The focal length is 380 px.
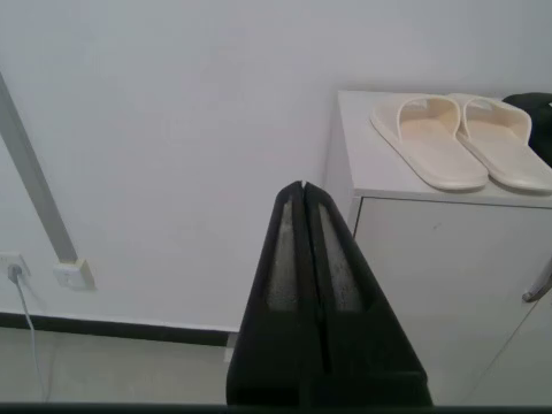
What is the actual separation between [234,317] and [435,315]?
500 millimetres

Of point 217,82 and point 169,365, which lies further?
point 169,365

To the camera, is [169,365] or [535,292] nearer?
[535,292]

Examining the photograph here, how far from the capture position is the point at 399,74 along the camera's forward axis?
0.494 metres

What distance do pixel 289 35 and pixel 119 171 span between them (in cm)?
33.7

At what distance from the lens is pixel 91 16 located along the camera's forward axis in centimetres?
46.4

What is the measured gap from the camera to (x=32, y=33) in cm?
47.9

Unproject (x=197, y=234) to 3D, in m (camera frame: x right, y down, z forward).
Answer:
(-0.141, 0.048, 0.669)

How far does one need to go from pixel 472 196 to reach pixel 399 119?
3.99 inches

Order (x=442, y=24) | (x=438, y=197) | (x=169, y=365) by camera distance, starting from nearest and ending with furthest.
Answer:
(x=438, y=197), (x=442, y=24), (x=169, y=365)

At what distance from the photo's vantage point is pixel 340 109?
1.435ft

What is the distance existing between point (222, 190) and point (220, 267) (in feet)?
0.593

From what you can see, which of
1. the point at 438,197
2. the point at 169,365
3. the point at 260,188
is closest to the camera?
the point at 438,197

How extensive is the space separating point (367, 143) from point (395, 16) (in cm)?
19.7

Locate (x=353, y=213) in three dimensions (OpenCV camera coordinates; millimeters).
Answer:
(66, 5, 319)

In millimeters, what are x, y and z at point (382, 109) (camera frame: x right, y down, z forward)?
(114, -104, 401)

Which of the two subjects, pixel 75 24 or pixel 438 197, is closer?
pixel 438 197

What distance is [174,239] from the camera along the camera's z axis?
0.679 metres

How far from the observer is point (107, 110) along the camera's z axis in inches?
21.04

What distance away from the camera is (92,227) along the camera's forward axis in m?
0.671

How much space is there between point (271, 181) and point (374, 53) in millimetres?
234

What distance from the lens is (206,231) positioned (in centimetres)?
66.4

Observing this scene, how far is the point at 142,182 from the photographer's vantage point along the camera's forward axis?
60.7cm
